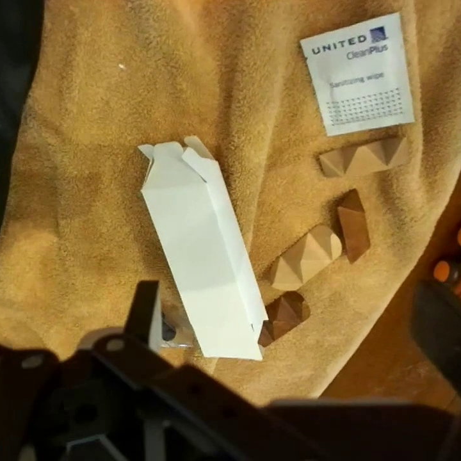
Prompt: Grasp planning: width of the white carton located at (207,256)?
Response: roughly 2.4 inches

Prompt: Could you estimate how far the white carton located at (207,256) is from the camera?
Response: Roughly 13.7 inches.

